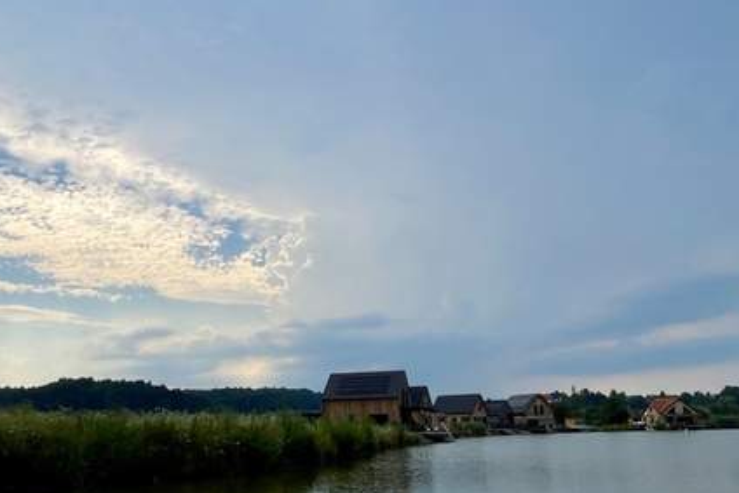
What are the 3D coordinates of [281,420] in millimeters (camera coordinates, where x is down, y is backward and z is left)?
(6245, -22972, 3152)

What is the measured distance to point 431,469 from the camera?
22609 mm

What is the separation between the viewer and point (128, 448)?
1602 centimetres

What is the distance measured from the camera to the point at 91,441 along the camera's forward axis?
50.5 ft

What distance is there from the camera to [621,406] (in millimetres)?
76230

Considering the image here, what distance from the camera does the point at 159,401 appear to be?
40609 millimetres

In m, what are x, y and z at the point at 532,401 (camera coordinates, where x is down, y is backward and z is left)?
(16.72, -71.07, -16.44)

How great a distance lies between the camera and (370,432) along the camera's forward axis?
2978 centimetres

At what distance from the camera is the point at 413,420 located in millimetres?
53477

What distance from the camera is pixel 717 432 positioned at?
61879mm

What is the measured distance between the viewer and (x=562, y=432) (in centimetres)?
6688

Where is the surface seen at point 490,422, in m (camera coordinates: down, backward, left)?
(17.83, -66.57, -11.53)
